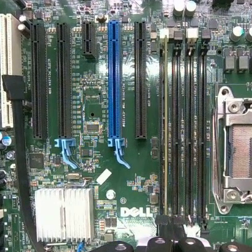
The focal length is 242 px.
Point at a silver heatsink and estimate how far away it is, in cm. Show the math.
Location: (64, 214)
Opposite edges: (35, 215), (93, 214)
Size in pixels = sqrt((93 - 35)^2 + (215 - 214)^2) = 58 px
Real size ≈ 4.5 cm
Depth = focal length * real size / size in pixels = 242 * 4.5 / 58 = 18.8 cm
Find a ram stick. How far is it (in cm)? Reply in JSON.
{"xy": [165, 122], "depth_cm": 17.5}
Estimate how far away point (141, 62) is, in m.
0.191
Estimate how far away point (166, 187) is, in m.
0.194
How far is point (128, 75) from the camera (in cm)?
19.4
